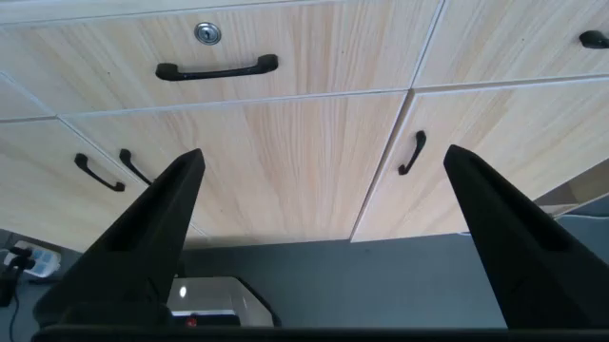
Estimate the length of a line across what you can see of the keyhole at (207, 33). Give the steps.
Physical size ≈ 2.5 cm
Opposite edges: (194, 33), (221, 33)
Size in pixels = 221 − 194 = 27 px
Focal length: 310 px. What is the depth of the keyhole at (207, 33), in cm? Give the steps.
Depth = focal length × physical size / size in pixels = 310 × 2.5 / 27 = 28.7 cm
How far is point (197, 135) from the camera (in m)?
0.466
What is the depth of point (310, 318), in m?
1.007
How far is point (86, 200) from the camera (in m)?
0.672
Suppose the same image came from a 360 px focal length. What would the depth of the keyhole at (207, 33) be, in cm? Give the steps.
Depth = focal length × physical size / size in pixels = 360 × 2.5 / 27 = 33.3 cm
